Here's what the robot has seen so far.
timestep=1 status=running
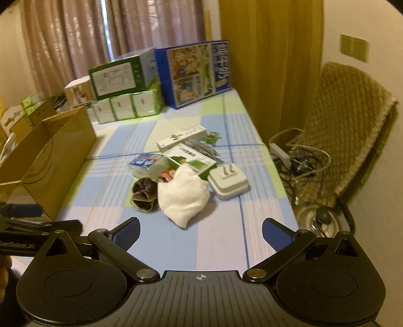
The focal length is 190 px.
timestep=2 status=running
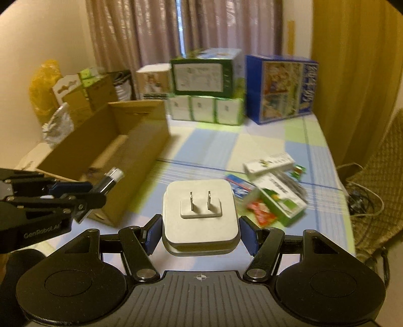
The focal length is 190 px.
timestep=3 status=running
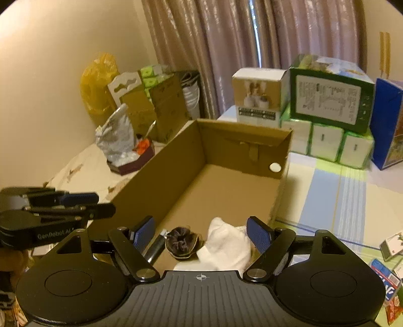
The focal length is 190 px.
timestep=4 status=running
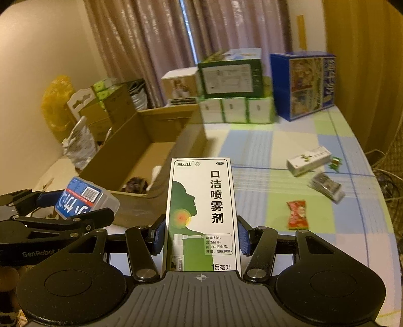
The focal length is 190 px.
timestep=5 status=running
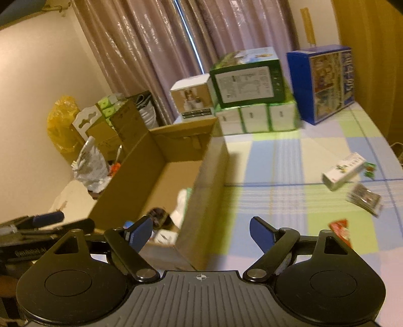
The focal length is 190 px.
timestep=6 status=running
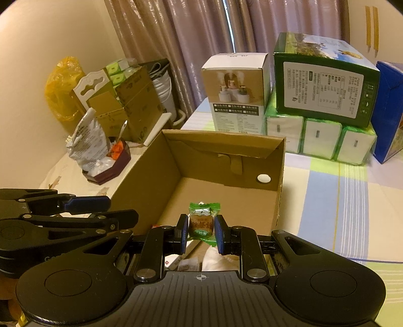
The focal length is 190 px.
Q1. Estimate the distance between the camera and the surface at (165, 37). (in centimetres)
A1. approximately 116 cm

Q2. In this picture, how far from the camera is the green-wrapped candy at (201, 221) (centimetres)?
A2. approximately 14 cm

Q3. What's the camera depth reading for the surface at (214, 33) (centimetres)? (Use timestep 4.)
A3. approximately 121 cm

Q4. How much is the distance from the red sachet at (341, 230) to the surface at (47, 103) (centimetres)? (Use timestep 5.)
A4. approximately 201 cm

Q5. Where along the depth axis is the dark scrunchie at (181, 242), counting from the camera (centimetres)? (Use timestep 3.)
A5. approximately 30 cm

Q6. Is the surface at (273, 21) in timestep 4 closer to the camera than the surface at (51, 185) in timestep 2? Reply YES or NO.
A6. NO

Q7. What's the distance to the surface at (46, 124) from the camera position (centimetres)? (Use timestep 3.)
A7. approximately 107 cm

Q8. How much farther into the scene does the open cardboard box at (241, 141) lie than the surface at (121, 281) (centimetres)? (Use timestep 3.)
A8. approximately 33 cm

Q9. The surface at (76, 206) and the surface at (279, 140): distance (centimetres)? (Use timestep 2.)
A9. approximately 55 cm

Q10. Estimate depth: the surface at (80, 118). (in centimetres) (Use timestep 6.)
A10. approximately 115 cm

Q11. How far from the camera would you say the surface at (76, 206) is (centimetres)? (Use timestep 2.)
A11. approximately 15 cm

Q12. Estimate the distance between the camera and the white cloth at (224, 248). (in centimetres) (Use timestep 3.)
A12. approximately 27 cm

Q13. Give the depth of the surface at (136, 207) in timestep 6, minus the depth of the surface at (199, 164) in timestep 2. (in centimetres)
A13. -19 cm

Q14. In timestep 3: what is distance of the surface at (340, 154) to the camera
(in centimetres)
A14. approximately 37 cm

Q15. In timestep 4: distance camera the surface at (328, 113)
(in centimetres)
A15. approximately 59 cm

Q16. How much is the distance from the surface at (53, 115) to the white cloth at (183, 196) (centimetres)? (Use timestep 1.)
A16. approximately 160 cm

